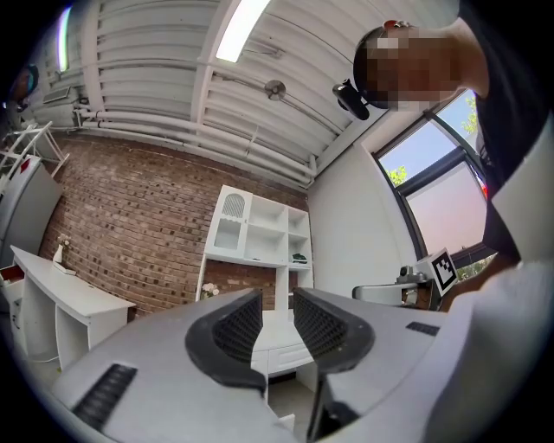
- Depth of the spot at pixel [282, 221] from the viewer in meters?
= 1.44
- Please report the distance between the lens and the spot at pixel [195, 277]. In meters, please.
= 1.03
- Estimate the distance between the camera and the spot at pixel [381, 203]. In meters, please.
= 1.07
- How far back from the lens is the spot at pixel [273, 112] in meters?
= 1.37
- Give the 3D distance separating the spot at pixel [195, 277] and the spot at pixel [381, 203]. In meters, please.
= 1.92
